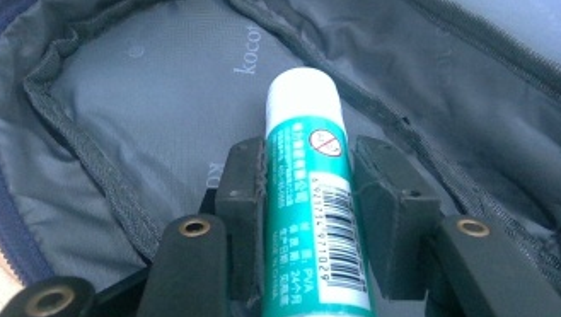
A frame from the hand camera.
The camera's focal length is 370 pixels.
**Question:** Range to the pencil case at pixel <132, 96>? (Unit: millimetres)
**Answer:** ~142 mm.

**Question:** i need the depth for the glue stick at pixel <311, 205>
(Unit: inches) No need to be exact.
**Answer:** ~3 in.

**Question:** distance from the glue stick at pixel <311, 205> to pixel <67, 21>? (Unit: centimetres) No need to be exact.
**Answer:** ~12 cm.

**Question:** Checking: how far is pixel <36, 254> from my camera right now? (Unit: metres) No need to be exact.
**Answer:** ~0.10 m.

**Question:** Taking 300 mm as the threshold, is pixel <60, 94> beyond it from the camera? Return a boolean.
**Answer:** False

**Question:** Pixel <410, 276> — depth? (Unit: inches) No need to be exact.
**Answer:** ~3 in.

